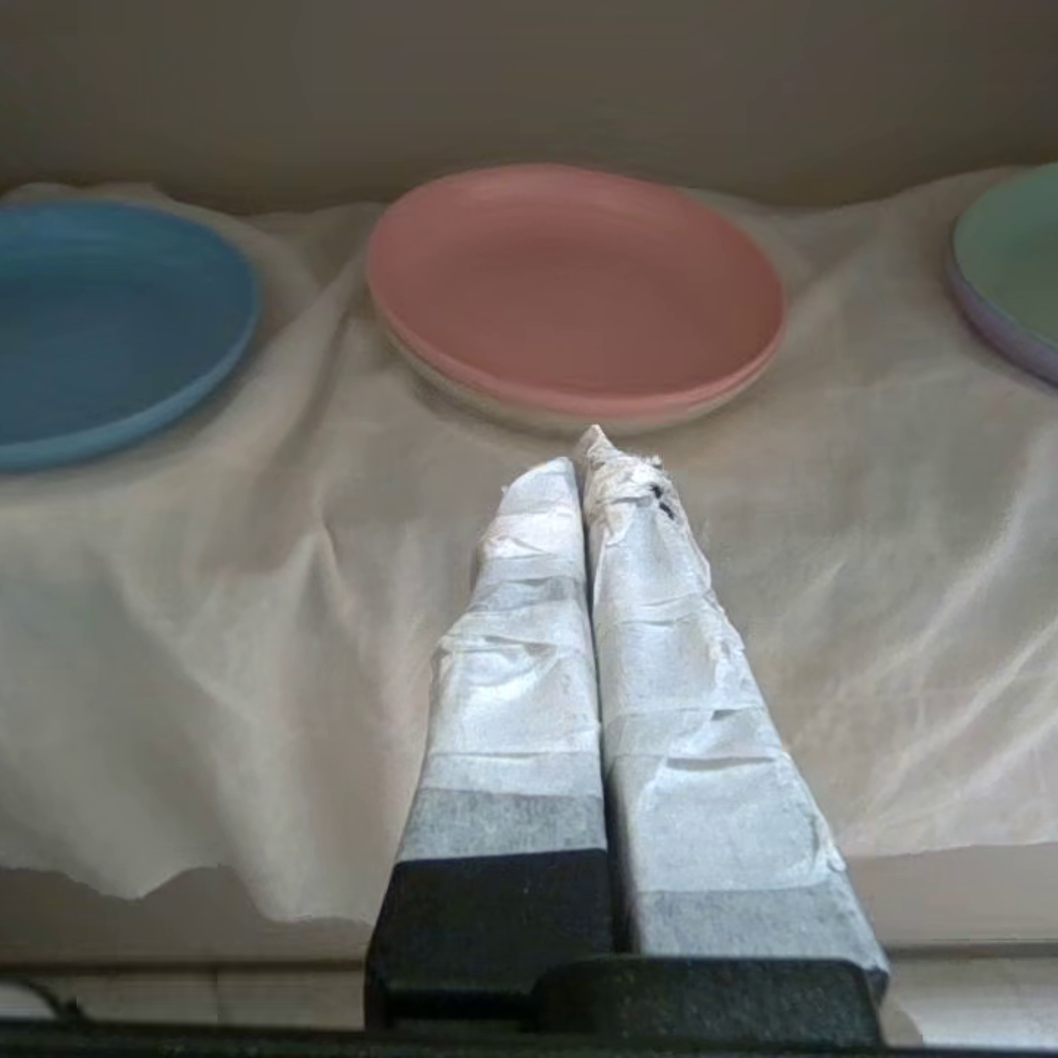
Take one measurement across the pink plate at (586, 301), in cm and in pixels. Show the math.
Physical size ≈ 18.5 cm
Endpoints: (366, 263), (782, 335)
Size in the image = √((782 − 366)² + (335 − 263)²) = 422 px
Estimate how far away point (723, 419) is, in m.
0.398
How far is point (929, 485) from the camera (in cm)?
40.2
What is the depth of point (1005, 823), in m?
0.499
